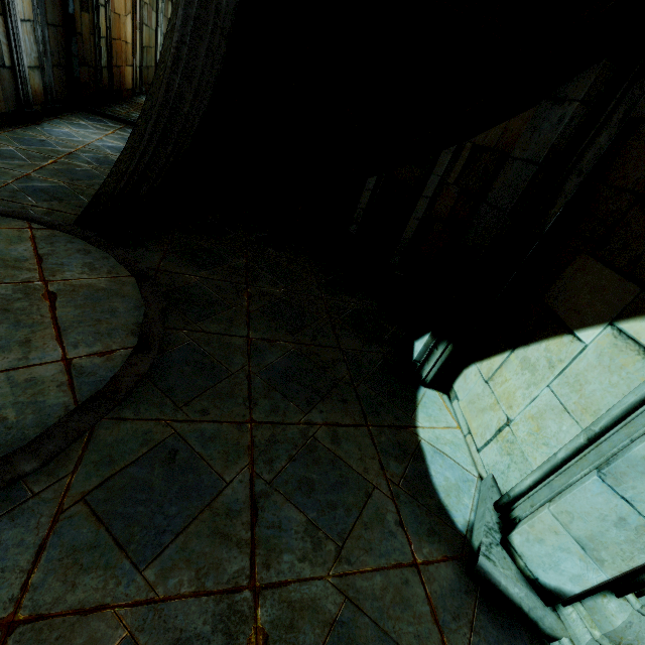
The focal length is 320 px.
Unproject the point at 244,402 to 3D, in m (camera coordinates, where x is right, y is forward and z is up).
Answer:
(-0.58, 2.41, -0.60)

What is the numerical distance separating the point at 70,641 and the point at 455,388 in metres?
3.04

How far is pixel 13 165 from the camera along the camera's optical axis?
4289 mm

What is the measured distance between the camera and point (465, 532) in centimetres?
213

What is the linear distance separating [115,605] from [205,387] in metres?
1.26

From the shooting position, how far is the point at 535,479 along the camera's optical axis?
195cm

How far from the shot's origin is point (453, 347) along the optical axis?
9.69ft

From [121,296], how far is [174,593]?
235cm

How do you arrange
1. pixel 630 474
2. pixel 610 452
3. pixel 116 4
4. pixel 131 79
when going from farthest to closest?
pixel 131 79 > pixel 116 4 > pixel 610 452 > pixel 630 474

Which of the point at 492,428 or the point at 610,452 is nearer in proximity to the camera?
the point at 610,452

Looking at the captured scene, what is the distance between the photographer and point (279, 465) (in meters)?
2.10

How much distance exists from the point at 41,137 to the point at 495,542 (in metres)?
8.08

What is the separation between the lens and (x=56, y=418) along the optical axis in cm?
190

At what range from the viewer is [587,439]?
173 centimetres

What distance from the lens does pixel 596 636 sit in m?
1.62

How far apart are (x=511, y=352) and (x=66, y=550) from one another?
9.89 feet

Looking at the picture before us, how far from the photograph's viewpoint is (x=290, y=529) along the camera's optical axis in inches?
71.6

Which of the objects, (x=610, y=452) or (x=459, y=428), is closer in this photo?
(x=610, y=452)

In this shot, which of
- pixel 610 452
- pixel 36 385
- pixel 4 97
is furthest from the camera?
pixel 4 97

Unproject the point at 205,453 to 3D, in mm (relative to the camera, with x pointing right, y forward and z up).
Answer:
(-732, 2012, -814)

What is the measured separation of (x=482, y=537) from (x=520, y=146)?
269 centimetres

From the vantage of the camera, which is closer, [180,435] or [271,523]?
[271,523]

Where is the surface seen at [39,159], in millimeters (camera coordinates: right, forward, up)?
(-4119, 4699, 2372)
